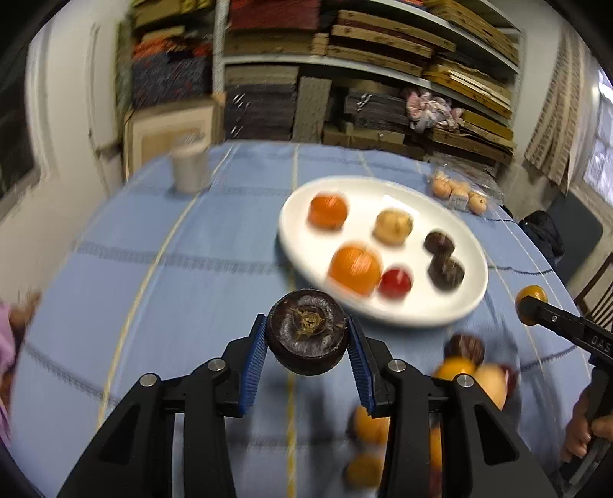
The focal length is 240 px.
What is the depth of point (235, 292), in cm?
21.7
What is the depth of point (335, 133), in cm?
119.5
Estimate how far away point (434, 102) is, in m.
0.98
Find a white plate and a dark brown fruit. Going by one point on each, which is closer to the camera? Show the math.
White plate: at (309, 248), depth ≈ 25.7 cm
Dark brown fruit: at (307, 336), depth ≈ 10.0 cm
Compare the depths: 10.0 < 25.7
Closer to the camera: dark brown fruit
